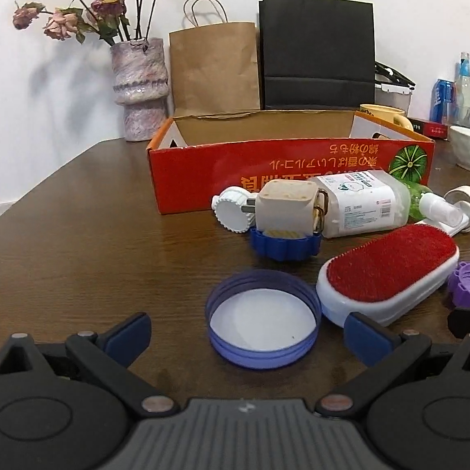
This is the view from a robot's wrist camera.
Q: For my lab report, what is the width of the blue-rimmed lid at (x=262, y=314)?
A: 2.6 inches
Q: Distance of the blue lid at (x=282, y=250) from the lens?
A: 8.3 inches
